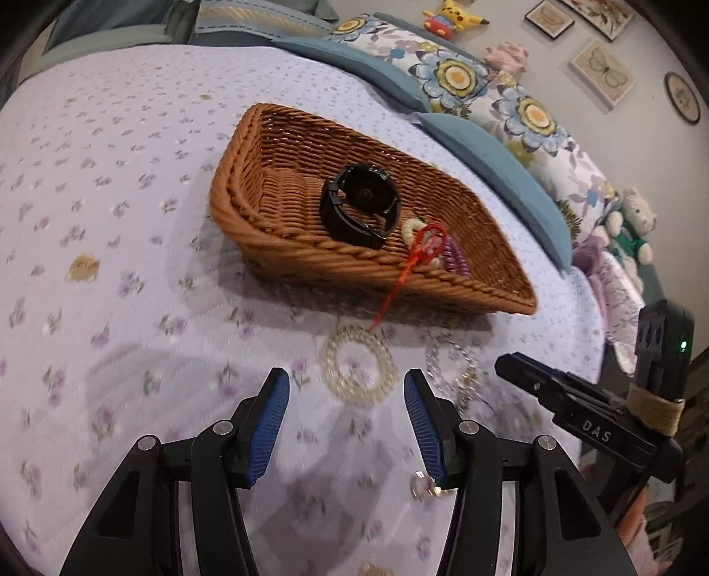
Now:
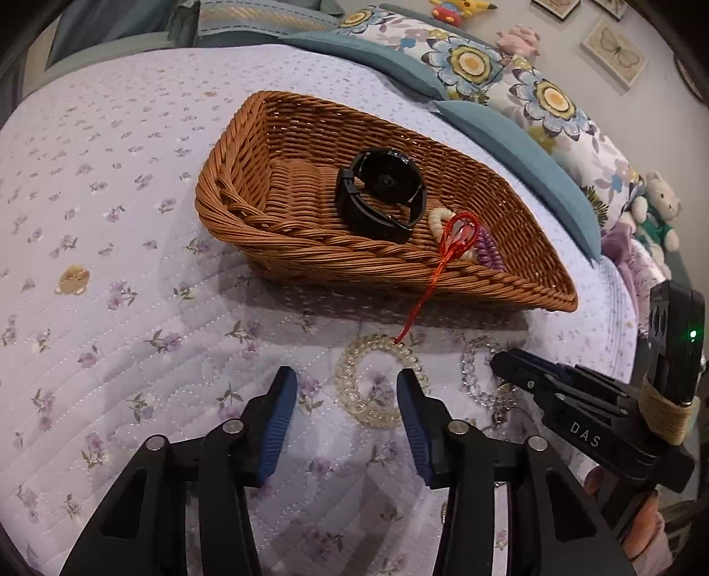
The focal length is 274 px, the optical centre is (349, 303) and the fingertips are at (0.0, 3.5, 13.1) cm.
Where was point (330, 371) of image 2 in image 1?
[315, 354]
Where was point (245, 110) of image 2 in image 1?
[245, 122]
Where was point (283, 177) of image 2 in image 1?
[274, 186]
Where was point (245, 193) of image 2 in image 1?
[246, 200]
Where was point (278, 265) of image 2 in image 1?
[273, 264]
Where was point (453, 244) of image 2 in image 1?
[420, 251]
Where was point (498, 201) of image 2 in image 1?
[468, 213]
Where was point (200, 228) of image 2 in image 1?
[202, 228]
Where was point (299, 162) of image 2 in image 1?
[288, 172]
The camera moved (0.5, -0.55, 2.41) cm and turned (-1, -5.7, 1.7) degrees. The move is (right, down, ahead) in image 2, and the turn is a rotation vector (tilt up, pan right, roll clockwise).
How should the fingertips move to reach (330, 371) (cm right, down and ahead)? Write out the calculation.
In image 1: (315, 354)
Lens distortion: small
Without the rotation = (315, 354) rotated by (1, 5.7, -1.7) degrees = (344, 349)
Shift in y = 349 − 371 = -22 px
Pixels from centre = 349 − 303 = 46 px
Depth = (focal length × move down − pixels from centre × move ahead) / shift = (274 × (-0.55) − 46 × 2.41) / (-22) = (-150.7 − 110.86) / (-22) = -261.56 / (-22) = 11.9 cm
Right of the camera = (x − centre x) × depth / focal length = (330 − 349) × 11.9 / 274 = -0.8 cm
Down from the camera = (y − centre y) × depth / focal length = (371 − 303) × 11.9 / 274 = 3.0 cm
Offset = (right, down, depth) − fingertips = (-0.8, 3.0, 11.9) − (0.0, 3.5, 13.1) = (-0.8, -0.5, -1.2) cm
Between the fingers? yes
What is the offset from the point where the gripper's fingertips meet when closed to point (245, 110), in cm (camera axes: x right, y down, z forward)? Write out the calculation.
In image 1: (245, 122)
Lens distortion: significant, but it mostly cancels in the depth
Without the rotation = (245, 122) rotated by (1, 5.7, -1.7) degrees = (269, 124)
Shift in x = 269 − 245 = 24 px
Pixels from centre = 269 − 349 = -80 px
Depth = (focal length × move right − pixels from centre × move ahead) / shift = (274 × 0.5 − (-80) × 2.41) / 24 = (137 − (-192.8)) / 24 = 329.8 / 24 = 13.7 cm
Right of the camera ≈ -6.8 cm
Down from the camera ≈ -12.6 cm
Offset = (right, down, depth) − fingertips = (-6.8, -12.6, 13.7) − (0.0, 3.5, 13.1) = (-6.8, -16.1, 0.6) cm
Between the fingers? no
